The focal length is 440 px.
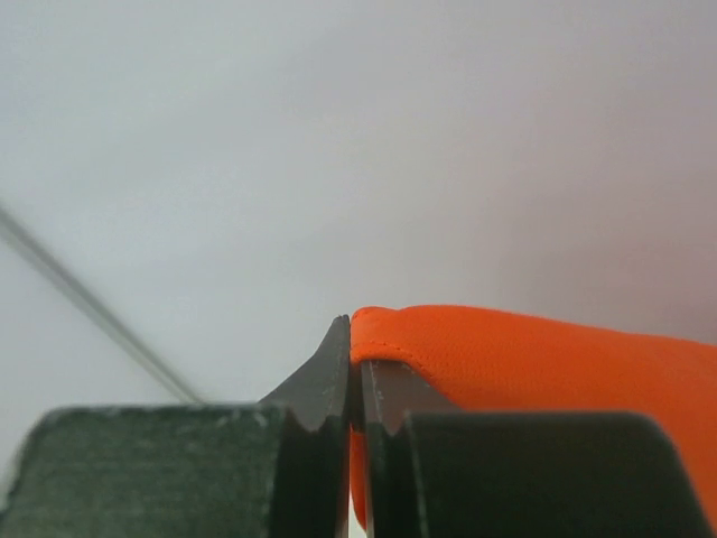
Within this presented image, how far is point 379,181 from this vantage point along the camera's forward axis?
0.367 metres

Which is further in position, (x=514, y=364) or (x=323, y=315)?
(x=323, y=315)

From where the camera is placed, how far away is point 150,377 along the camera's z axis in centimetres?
88.2

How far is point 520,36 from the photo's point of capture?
0.257 m

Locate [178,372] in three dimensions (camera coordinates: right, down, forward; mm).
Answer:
(-372, 210, 892)

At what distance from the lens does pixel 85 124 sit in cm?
46.4

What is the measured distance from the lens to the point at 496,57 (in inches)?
10.61

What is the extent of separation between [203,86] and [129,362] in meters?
0.663

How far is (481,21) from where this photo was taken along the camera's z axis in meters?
0.259

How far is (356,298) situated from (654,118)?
0.319m

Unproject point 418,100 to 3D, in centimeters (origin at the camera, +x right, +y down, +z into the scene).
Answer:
(4.2, -12.0, 30.8)

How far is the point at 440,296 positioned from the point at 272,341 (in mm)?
305

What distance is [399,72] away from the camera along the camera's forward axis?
0.981 ft

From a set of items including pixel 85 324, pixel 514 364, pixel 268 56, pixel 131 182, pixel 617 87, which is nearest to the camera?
pixel 514 364

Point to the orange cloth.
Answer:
(539, 360)

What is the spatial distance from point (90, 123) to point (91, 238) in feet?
0.758

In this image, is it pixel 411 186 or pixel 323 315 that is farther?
pixel 323 315

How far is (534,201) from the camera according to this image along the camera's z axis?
0.324 m
